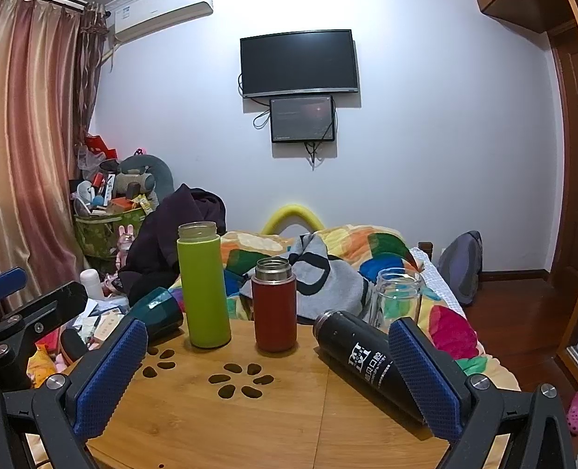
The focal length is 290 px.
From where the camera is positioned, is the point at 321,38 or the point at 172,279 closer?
the point at 172,279

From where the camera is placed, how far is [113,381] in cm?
7.3

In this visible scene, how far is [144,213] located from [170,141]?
57.5cm

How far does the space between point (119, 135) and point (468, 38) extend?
9.096ft

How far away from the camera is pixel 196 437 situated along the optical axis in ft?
0.736

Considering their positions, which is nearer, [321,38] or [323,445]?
[323,445]

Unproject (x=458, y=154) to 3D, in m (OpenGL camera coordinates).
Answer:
(1.142, 0.535, -1.634)

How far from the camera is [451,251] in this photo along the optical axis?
1657mm

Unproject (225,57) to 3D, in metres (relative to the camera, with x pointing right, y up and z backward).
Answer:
(-0.413, 1.225, -1.679)

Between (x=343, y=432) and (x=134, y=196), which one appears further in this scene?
(x=134, y=196)

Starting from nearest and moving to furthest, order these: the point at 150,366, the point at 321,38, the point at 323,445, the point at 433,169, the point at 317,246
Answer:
the point at 323,445, the point at 150,366, the point at 317,246, the point at 321,38, the point at 433,169

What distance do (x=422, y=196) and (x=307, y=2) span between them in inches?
60.35

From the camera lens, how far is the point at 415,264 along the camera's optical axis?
36.22 inches

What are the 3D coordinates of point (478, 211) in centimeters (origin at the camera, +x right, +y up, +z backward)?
(133.9, 16.6, -170.4)

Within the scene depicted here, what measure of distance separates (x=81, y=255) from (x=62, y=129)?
3.184 ft

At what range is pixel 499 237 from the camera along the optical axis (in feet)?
5.639

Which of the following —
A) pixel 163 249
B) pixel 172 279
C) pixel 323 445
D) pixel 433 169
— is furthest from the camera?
pixel 433 169

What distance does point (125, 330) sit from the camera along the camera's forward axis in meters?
0.089

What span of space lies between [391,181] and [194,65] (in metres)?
1.577

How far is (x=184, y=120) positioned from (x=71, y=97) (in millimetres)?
984

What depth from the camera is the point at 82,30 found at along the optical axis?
1.398 metres

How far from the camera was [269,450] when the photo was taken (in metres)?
0.214

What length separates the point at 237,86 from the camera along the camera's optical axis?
1732 mm
